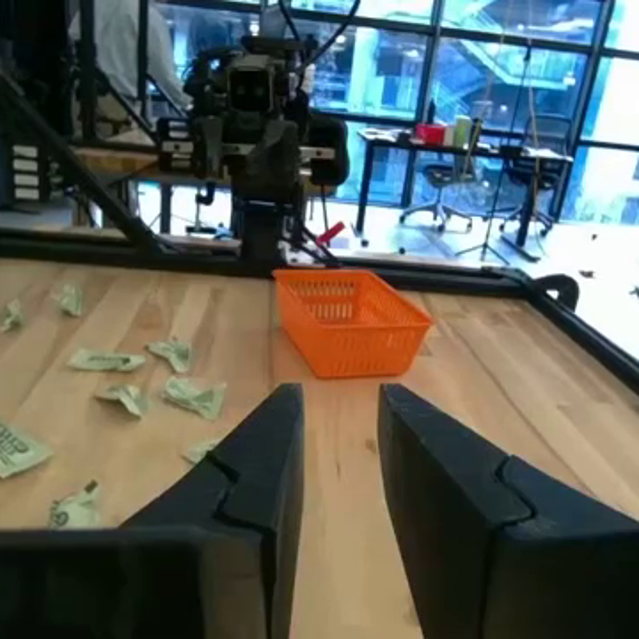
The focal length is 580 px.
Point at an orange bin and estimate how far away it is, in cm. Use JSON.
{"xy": [347, 331], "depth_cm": 48.6}
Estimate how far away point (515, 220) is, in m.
4.05
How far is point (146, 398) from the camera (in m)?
0.45
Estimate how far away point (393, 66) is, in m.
3.87
